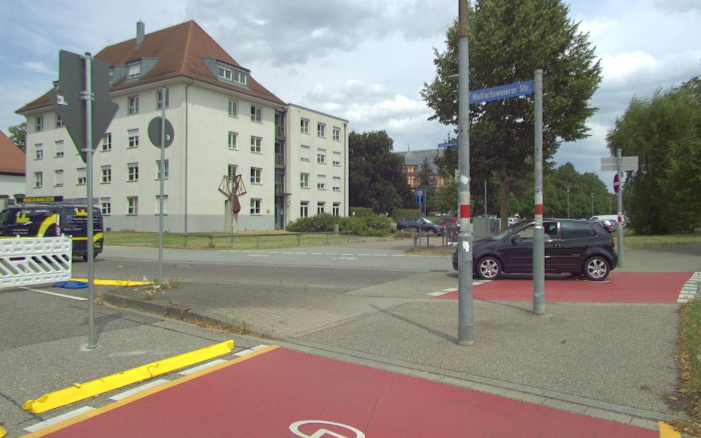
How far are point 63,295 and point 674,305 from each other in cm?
1089

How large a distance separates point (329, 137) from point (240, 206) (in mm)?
15474

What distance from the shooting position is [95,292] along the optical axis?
33.0 feet

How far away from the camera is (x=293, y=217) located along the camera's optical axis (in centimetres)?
4920

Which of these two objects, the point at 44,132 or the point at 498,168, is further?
the point at 44,132

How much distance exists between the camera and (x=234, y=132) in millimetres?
42541

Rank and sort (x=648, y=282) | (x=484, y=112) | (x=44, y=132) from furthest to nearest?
(x=44, y=132) → (x=484, y=112) → (x=648, y=282)

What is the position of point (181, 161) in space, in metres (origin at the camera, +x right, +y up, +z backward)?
(-12.81, 4.22, -37.97)

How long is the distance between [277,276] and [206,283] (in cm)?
199

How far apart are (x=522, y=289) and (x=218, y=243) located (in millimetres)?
22069

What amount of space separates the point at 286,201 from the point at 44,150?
23866 millimetres

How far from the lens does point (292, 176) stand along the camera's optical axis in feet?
161

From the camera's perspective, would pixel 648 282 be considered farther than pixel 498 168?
No

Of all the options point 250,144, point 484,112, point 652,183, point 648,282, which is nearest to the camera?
point 648,282

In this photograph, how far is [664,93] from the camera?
36.7 meters

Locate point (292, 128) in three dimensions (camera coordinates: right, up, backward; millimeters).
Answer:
(-5687, 8566, -49146)

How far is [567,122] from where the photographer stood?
20.4 meters

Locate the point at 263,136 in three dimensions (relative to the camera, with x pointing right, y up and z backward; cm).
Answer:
(-793, 730, -4558)

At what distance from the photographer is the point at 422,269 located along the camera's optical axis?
1550 centimetres

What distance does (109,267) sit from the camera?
16.1m

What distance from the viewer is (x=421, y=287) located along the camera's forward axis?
1065cm

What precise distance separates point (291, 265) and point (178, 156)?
25296mm
